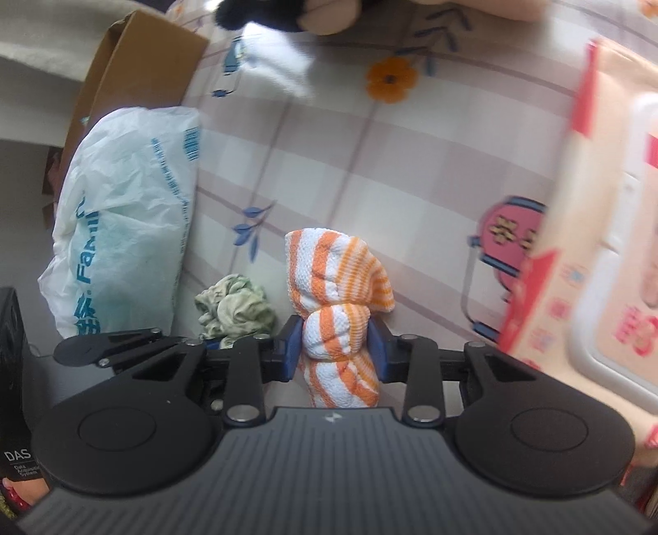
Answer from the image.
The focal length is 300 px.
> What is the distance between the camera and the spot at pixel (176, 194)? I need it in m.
About 0.230 metres.
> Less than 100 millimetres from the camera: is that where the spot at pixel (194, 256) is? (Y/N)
N
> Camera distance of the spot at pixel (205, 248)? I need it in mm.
I'd estimate 269 millimetres.
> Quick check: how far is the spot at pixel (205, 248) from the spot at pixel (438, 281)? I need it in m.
Just about 0.207 metres.
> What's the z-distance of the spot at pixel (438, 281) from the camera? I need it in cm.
16.2 centimetres from the camera.
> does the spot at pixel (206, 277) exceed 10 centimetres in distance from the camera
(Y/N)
Y
